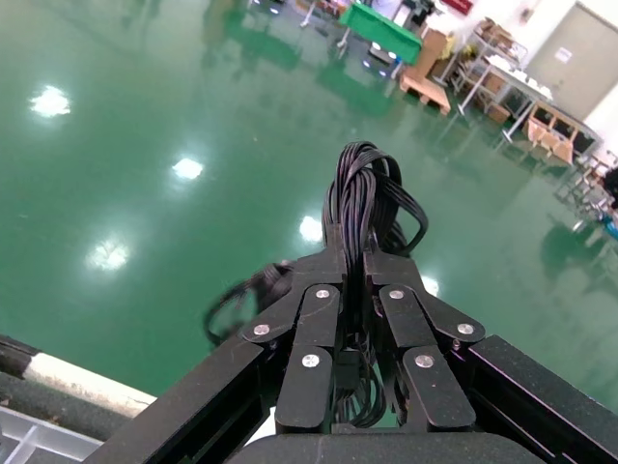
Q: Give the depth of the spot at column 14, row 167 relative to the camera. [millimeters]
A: About 1909 millimeters.
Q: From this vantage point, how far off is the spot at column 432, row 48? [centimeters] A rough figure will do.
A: 665 centimeters, roughly.
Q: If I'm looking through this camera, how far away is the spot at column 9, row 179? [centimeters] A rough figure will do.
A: Its depth is about 185 centimeters.
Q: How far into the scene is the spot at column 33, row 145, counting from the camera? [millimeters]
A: The spot at column 33, row 145 sits about 2072 millimeters away.
